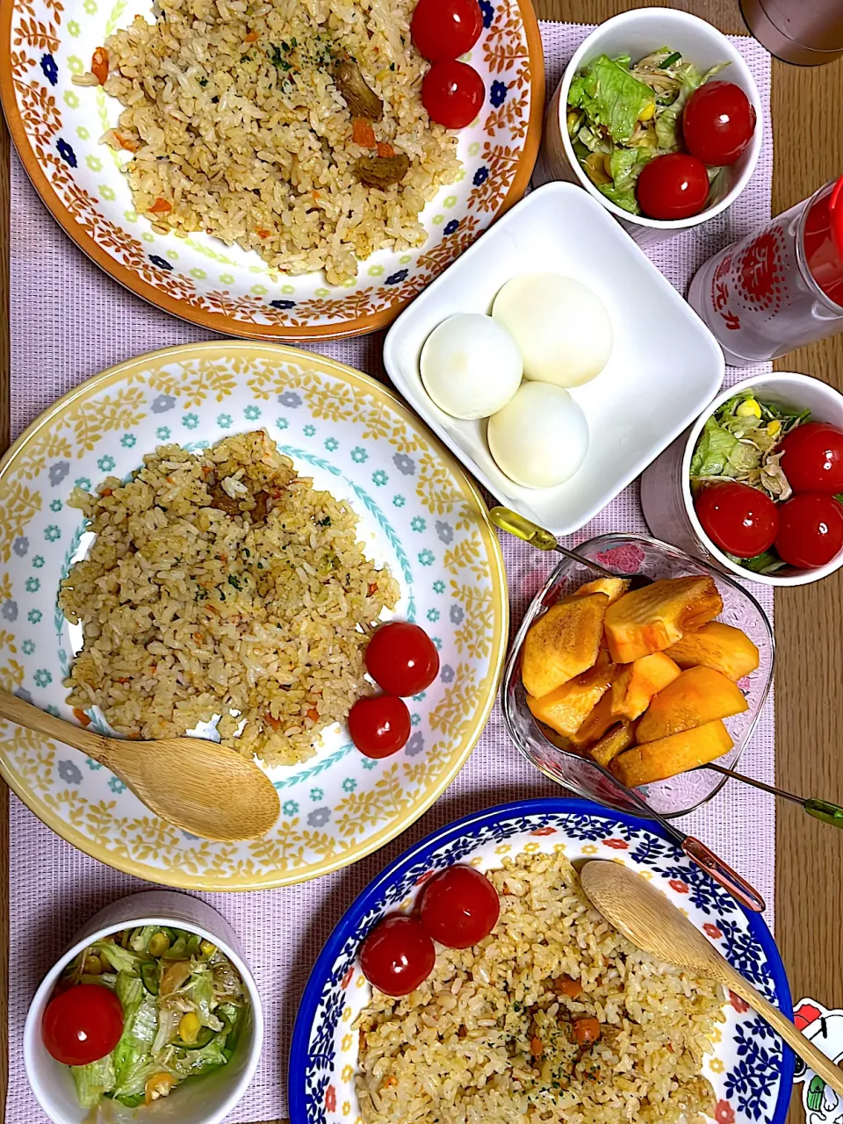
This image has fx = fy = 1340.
> Depth estimate for the small white salad bowl at (638,46), please. (in centimeters)
60.5 cm
> Depth estimate for the glass bowl at (586,767), please. (in centimeters)
61.1 cm
> Depth estimate for the white square dish at (626,382), please. (in centimeters)
62.2 cm
